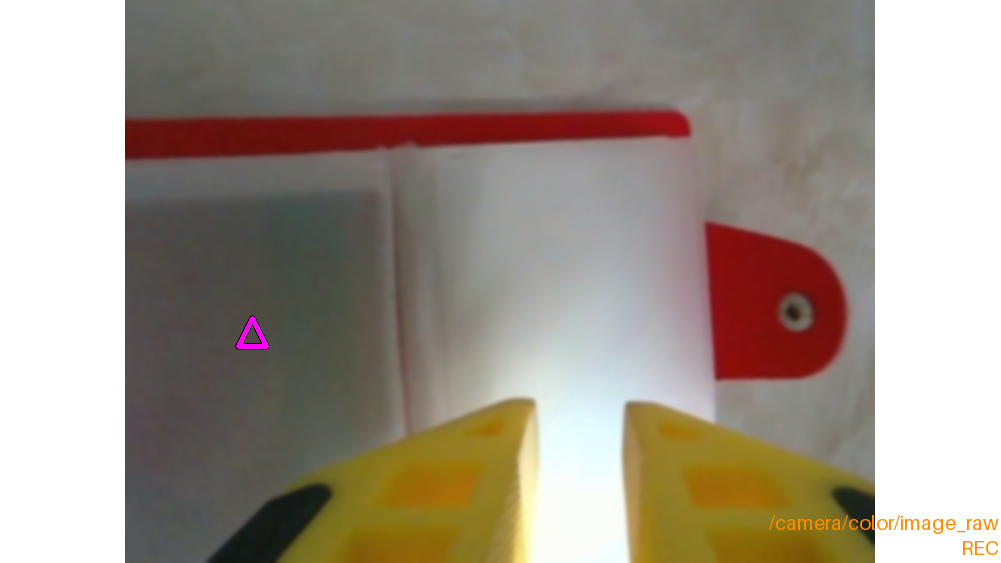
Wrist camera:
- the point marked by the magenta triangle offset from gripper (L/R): left by 5cm
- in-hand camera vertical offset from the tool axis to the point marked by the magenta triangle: up by 2cm
